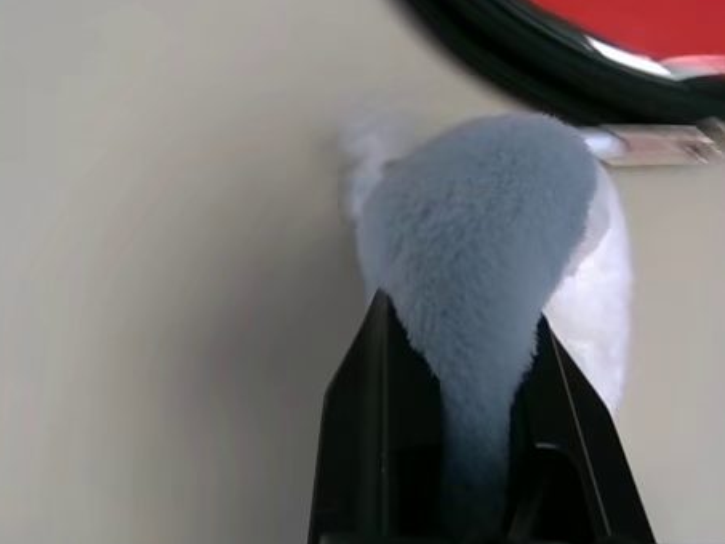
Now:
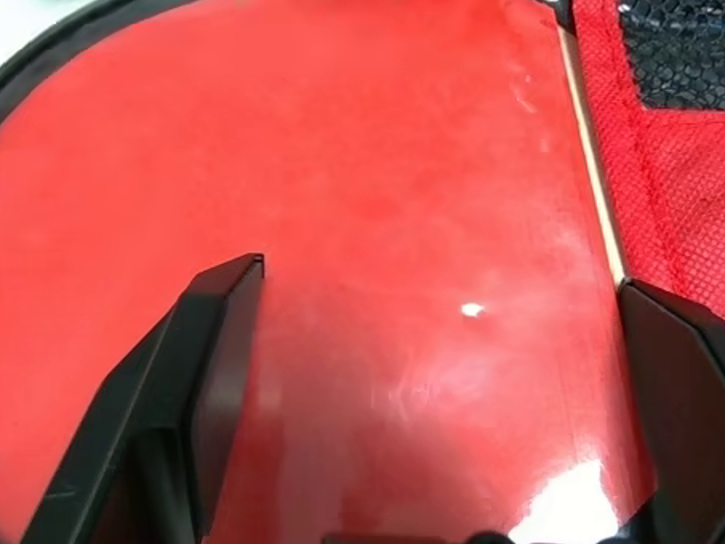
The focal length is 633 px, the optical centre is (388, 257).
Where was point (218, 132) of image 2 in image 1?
out of view
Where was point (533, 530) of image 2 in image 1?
[707, 63]
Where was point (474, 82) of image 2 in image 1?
out of view
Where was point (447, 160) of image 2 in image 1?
out of view
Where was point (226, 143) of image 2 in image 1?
out of view
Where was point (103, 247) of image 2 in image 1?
out of view
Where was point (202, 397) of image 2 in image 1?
on the gripper
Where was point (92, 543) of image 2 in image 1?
on the gripper
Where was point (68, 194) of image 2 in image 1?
out of view
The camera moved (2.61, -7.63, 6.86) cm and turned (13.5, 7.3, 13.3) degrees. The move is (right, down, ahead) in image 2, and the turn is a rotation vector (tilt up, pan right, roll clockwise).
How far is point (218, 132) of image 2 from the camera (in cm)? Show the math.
Match in image 1: out of view, so can't triangulate
Estimated depth: about 14.9 cm
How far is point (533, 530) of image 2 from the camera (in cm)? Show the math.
Match in image 1: (707, 63)
Lens distortion: small
With the camera's turn undone = (707, 63) rotated by (-13.5, -7.3, -13.3) degrees = (568, 170)
Parallax in y = 170 - 530 = -360 px
Pixels from centre = 170 - 257 = -87 px
Depth = (focal length * move down - pixels from centre * move ahead) / parallax = (633 * (-7.63) - (-87) * 6.86) / (-360) = (-4829.79 - (-596.82)) / (-360) = -4232.97 / (-360) = 11.8 cm
